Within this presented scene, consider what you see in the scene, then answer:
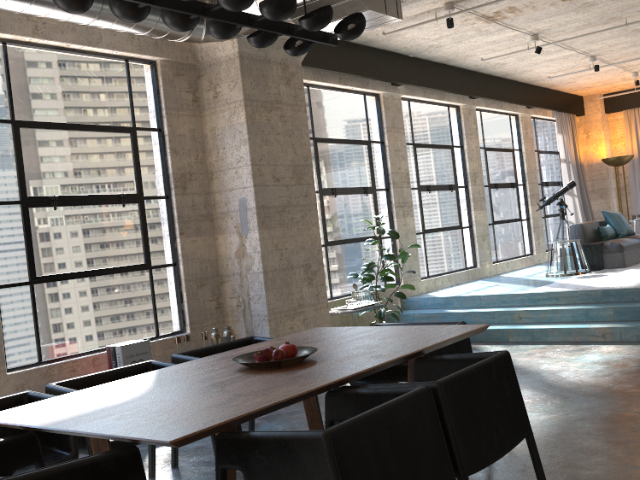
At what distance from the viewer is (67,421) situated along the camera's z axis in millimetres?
3005

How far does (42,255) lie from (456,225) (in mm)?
6854

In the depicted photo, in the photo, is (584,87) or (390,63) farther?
(584,87)

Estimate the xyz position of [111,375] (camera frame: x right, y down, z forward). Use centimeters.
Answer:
(-121, 78, 442)

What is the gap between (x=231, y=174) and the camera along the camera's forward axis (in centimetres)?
716

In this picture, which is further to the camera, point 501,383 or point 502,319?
point 502,319

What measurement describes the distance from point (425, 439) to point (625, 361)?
428 cm

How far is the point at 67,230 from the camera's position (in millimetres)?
6187

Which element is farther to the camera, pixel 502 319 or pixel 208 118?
pixel 502 319

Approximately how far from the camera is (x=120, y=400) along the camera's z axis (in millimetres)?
3312

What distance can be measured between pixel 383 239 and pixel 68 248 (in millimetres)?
4592

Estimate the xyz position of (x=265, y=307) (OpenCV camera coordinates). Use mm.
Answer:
(-505, 628, 7024)

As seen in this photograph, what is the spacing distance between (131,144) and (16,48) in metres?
1.24

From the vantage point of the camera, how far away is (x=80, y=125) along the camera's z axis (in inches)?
250

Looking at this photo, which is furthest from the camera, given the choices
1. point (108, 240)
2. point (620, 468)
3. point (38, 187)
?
point (108, 240)

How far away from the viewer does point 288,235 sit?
7.33 m

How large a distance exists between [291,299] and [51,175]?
247cm

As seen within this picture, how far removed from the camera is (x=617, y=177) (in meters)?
15.7

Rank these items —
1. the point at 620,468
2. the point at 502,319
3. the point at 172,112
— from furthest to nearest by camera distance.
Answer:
the point at 502,319 → the point at 172,112 → the point at 620,468

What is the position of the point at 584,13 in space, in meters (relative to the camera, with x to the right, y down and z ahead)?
(3.14, -2.69, 8.91)

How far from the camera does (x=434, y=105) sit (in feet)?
36.6

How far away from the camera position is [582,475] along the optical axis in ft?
12.7

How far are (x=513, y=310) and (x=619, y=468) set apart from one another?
4.66 m
